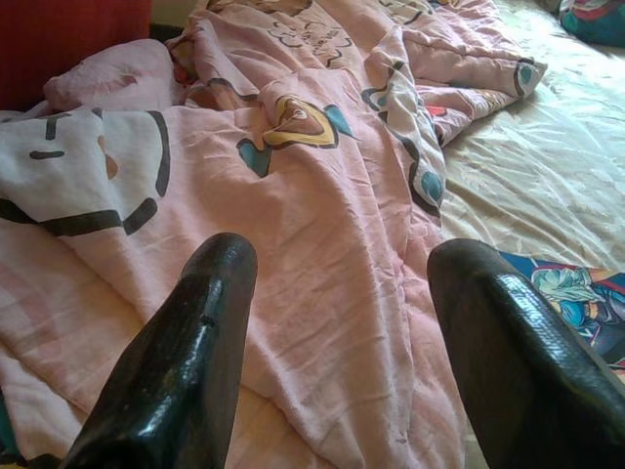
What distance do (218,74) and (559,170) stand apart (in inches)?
18.08

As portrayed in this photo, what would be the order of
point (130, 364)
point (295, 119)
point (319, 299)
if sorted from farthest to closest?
point (295, 119) > point (319, 299) > point (130, 364)

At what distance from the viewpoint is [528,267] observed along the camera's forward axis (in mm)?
368

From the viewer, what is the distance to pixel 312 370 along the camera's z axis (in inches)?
8.82

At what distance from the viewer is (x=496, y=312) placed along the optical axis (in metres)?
0.07

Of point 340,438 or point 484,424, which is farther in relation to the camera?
point 340,438

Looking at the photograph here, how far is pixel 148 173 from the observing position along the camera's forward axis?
0.863 feet

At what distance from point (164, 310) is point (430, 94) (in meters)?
0.50

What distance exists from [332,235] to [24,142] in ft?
0.62

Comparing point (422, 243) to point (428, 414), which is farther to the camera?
point (422, 243)

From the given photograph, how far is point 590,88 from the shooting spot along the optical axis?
794 mm

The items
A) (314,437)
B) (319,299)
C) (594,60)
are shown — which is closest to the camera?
(314,437)

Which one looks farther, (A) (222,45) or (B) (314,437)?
(A) (222,45)

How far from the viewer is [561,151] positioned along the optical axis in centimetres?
56.7

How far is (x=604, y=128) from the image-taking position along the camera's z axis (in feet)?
2.18

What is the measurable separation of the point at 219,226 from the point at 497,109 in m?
0.52

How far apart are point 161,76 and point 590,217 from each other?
0.51m

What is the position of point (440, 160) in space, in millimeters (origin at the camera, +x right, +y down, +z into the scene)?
(124, -71, 378)

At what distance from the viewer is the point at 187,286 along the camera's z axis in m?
0.07

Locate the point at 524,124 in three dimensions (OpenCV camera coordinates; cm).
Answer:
(32.9, -16.9, 60.2)

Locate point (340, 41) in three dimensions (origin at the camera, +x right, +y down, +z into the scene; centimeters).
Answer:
(4.3, -30.4, 61.8)

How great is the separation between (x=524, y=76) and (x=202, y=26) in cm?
50.4

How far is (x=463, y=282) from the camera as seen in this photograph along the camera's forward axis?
0.08 meters
